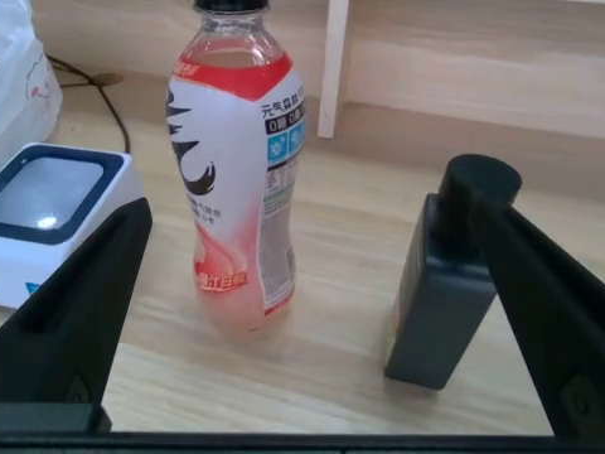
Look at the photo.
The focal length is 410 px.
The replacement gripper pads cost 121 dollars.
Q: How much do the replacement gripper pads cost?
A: The replacement gripper pads cost 121 dollars.
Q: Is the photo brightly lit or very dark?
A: The photo is brightly lit.
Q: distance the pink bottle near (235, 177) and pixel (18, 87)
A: 31.0 cm
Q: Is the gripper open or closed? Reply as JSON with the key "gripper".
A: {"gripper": "open"}
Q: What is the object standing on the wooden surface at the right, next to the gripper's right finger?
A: A black box-shaped object with a round top
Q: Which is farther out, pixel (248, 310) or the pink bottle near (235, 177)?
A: pixel (248, 310)
